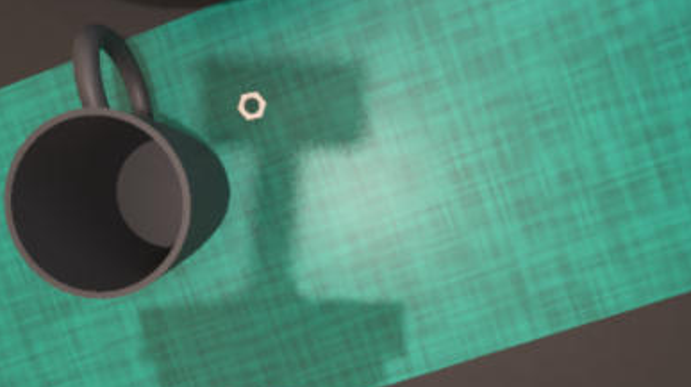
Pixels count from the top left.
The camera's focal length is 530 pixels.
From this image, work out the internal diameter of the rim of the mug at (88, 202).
2.6 inches

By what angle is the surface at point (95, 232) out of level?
87°

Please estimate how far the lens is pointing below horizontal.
87°

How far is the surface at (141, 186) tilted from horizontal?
0°

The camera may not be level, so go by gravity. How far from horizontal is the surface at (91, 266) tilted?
89°

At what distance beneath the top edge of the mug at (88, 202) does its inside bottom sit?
3.4 inches

